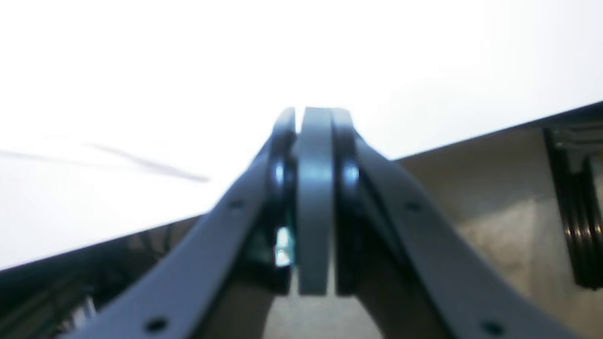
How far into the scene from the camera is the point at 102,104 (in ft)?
0.471

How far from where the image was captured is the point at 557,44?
0.573ft

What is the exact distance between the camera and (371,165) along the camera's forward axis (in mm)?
95

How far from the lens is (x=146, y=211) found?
14.6 centimetres

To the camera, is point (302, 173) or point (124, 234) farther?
point (124, 234)

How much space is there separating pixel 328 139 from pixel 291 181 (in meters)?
0.013

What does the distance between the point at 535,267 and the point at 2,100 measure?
44.15 inches

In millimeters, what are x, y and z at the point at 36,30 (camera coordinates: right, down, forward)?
(-83, -43, 140)

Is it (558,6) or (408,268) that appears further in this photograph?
(558,6)

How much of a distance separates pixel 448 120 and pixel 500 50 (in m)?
0.036

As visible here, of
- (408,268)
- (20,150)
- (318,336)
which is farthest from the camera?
(318,336)

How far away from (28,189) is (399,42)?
0.135m

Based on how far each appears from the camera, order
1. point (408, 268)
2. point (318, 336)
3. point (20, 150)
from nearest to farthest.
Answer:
1. point (408, 268)
2. point (20, 150)
3. point (318, 336)

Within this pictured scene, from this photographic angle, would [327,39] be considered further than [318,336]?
No

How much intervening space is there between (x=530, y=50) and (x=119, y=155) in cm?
16.1

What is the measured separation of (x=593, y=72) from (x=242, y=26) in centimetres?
14.7

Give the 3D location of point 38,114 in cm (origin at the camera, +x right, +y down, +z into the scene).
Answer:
(-8.2, -1.7, 14.0)

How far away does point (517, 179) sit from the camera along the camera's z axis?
3.251 ft

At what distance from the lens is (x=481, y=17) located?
16.8 cm

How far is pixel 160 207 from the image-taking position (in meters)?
0.147

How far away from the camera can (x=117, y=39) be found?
0.473ft

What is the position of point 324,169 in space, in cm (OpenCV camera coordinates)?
(0.5, 0.0, 9.0)

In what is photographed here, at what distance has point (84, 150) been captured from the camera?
0.143 meters
